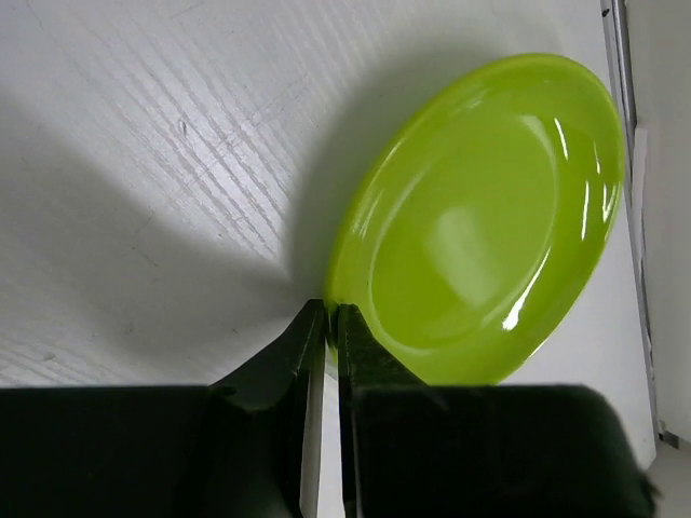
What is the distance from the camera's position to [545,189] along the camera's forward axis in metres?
0.197

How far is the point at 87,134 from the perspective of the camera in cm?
9.9

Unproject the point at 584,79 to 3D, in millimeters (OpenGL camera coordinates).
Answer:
(94, 74, -166)

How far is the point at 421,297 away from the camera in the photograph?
17.6 cm

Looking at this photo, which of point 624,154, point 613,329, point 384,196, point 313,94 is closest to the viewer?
point 313,94

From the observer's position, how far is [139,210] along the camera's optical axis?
0.111 metres

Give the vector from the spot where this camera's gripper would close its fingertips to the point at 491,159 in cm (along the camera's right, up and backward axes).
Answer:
(6.4, 5.9, -2.0)

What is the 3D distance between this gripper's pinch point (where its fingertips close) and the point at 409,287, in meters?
0.037

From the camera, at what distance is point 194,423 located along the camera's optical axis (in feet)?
0.114

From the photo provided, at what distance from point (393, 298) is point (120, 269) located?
9.6cm

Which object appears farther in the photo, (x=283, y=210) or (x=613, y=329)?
(x=613, y=329)

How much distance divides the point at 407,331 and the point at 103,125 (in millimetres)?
130

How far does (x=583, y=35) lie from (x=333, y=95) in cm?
13.8

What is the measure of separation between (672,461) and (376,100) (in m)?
0.774

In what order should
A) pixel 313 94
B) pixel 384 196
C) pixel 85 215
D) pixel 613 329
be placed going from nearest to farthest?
pixel 85 215, pixel 313 94, pixel 384 196, pixel 613 329

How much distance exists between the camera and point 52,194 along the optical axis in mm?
99

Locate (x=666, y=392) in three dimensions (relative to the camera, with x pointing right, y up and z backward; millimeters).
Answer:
(381, -152, -500)

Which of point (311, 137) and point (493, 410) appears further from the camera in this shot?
point (311, 137)

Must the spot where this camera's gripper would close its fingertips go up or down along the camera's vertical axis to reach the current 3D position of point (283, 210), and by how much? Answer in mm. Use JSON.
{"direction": "up", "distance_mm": 34}

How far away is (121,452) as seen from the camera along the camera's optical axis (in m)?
0.031

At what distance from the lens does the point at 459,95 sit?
0.148 meters

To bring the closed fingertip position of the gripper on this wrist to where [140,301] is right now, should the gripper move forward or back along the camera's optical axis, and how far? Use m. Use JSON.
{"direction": "back", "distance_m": 0.030}

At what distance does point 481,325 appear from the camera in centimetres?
20.7

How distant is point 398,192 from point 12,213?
0.364 ft

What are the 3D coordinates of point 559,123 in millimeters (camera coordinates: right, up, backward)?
(91, 61, -181)

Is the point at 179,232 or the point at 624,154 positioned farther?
the point at 624,154

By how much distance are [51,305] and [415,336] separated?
13.0cm
